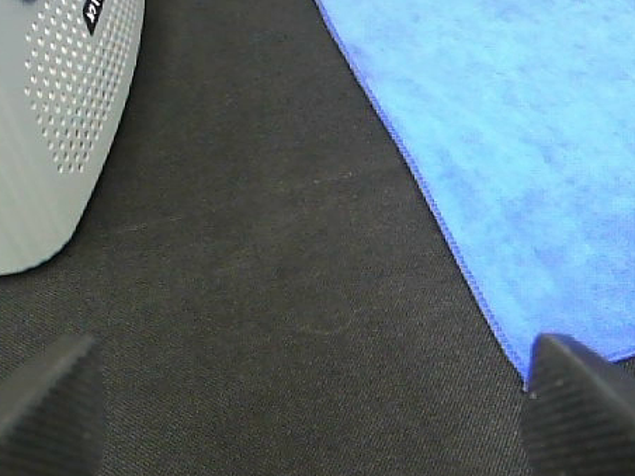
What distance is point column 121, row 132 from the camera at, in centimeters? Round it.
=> About 52 centimeters.
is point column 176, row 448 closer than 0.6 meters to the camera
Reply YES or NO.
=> YES.
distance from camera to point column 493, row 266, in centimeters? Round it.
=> About 44 centimeters.
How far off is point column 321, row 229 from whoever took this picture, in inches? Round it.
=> About 18 inches.
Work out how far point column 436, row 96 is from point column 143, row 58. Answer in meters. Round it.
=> About 0.24 meters.
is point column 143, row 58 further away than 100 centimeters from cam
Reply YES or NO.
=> NO.
